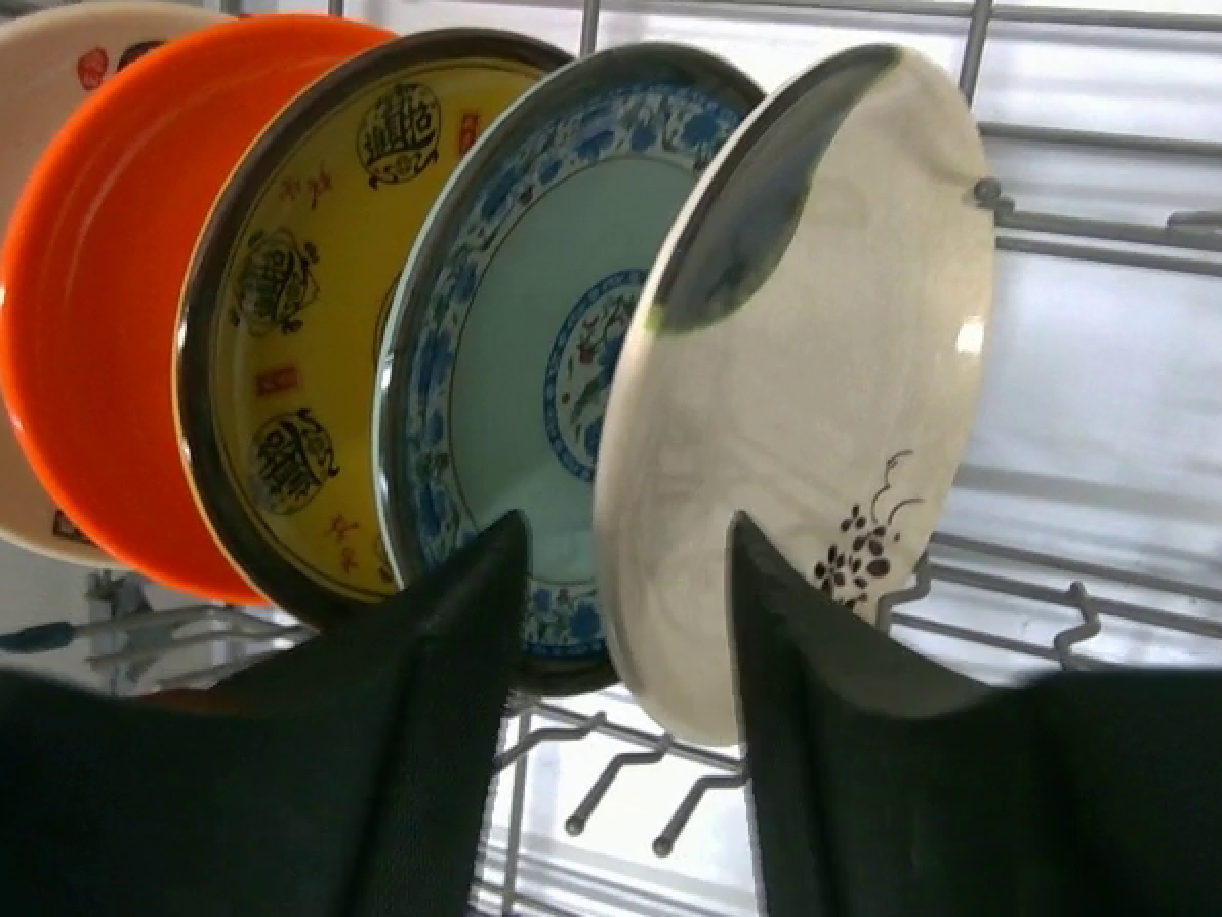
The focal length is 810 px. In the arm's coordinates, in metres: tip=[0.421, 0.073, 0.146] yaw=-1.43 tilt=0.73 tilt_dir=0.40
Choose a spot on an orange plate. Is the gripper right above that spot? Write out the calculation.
Orange plate: at (119, 193)
Where the gripper would land: (623, 522)
Gap right in the image ≈ -0.110 m
Gap up in the image ≈ 0.061 m
Image right, in the arm's axes = (cos(yaw), sin(yaw)) = (cos(-1.43), sin(-1.43)) = (0.140, -0.990)
Image up, in the arm's axes = (-sin(yaw), cos(yaw)) = (0.990, 0.140)
Move = gap right * image right + gap up * image up = -0.110 * (0.140, -0.990) + 0.061 * (0.990, 0.140) = (0.045, 0.117) m
Goal = tip + move = (0.421, 0.073) + (0.045, 0.117) = (0.466, 0.190) m
Distance to move = sqrt(0.045^2 + 0.117^2) = 0.125 m
Lined up (within 0.02 m)? 0.125 >= 0.02, so no
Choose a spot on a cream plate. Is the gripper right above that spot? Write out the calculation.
Cream plate: at (62, 54)
Where the gripper would land: (623, 522)
Gap right in the image ≈ -0.141 m
Gap up in the image ≈ 0.096 m
Image right, in the arm's axes = (cos(yaw), sin(yaw)) = (cos(-1.43), sin(-1.43)) = (0.140, -0.990)
Image up, in the arm's axes = (-sin(yaw), cos(yaw)) = (0.990, 0.140)
Move = gap right * image right + gap up * image up = -0.141 * (0.140, -0.990) + 0.096 * (0.990, 0.140) = (0.075, 0.153) m
Goal = tip + move = (0.421, 0.073) + (0.075, 0.153) = (0.496, 0.226) m
Distance to move = sqrt(0.075^2 + 0.153^2) = 0.170 m
Lined up (within 0.02 m)? 0.170 >= 0.02, so no
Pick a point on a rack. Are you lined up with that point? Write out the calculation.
Rack: at (1204, 241)
Where the gripper would land: (623, 522)
Gap right in the image ≈ 0.139 m
Gap up in the image ≈ 0.058 m
Image right, in the arm's axes = (cos(yaw), sin(yaw)) = (cos(-1.43), sin(-1.43)) = (0.140, -0.990)
Image up, in the arm's axes = (-sin(yaw), cos(yaw)) = (0.990, 0.140)
Move = gap right * image right + gap up * image up = 0.139 * (0.140, -0.990) + 0.058 * (0.990, 0.140) = (0.077, -0.129) m
Goal = tip + move = (0.421, 0.073) + (0.077, -0.129) = (0.498, -0.056) m
Distance to move = sqrt(0.077^2 + (-0.129)^2) = 0.150 m
Lined up (within 0.02 m)? 0.150 >= 0.02, so no
